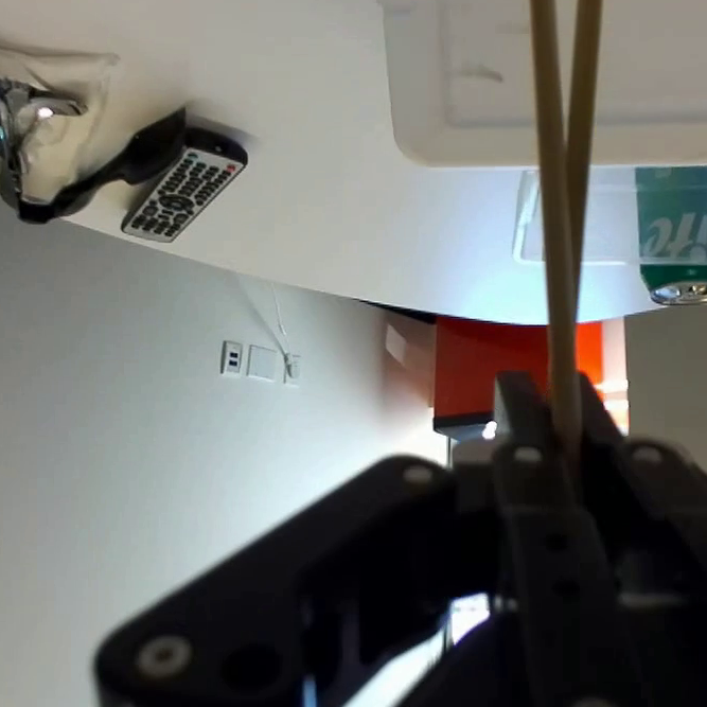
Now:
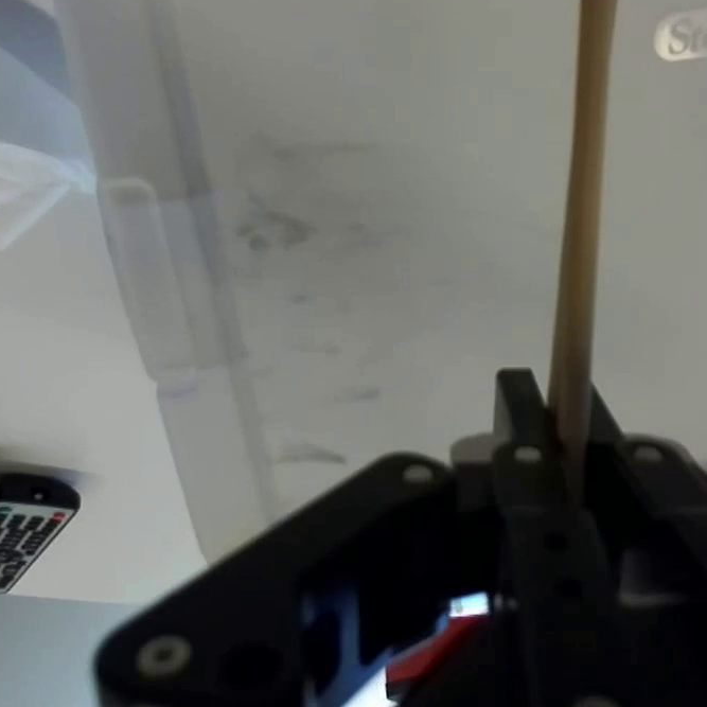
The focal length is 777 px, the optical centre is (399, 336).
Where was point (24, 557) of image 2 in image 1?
[194, 206]
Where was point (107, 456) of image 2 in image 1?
[272, 121]
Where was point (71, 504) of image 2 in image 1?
[241, 159]
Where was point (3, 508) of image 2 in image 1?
[192, 154]
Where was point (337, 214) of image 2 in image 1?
out of view
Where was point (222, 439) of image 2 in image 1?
[422, 52]
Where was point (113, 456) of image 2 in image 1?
[277, 122]
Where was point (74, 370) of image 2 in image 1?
[267, 33]
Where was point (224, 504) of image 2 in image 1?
[416, 103]
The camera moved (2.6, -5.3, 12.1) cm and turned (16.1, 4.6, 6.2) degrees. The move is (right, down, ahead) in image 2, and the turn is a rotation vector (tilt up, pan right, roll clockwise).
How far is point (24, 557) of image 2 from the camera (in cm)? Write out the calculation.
Match in image 1: (194, 206)
Lens distortion: small
Without the rotation = (194, 206) rotated by (-16.1, -4.6, -6.2) degrees = (125, 452)
Disparity in y = 452 − 557 = -105 px
Pixels from centre = 452 − 336 = 116 px
Depth = (focal length × move down − pixels from centre × move ahead) / disparity = (777 × (-5.3) − 116 × 12.1) / (-105) = (-4118.1 − 1403.6) / (-105) = -5521.7 / (-105) = 52.6 cm
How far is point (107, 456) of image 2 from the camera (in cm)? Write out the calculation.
Match in image 1: (272, 121)
Lens distortion: small
Without the rotation = (272, 121) rotated by (-16.1, -4.6, -6.2) degrees = (202, 361)
Disparity in x = 202 − 107 = 95 px
Pixels from centre = 202 − 399 = -197 px
Depth = (focal length × move right − pixels from centre × move ahead) / disparity = (777 × 2.6 − (-197) × 12.1) / 95 = (2020.2 − (-2383.7)) / 95 = 4403.9 / 95 = 46.4 cm
